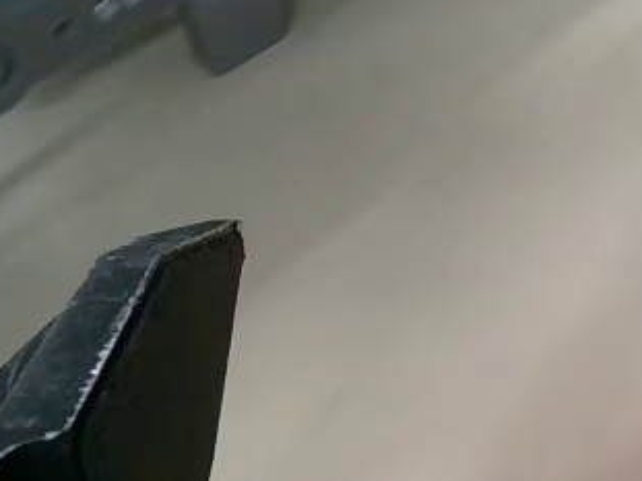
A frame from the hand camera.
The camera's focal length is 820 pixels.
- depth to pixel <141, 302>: 7.4 centimeters
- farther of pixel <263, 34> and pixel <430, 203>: pixel <263, 34>
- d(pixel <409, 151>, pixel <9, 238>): 13.3 centimeters
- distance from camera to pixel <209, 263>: 9.2 centimeters
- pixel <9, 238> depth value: 27.9 centimeters
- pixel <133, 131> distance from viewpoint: 29.8 centimeters
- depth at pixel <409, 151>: 27.6 centimeters
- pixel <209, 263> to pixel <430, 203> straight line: 17.7 centimeters
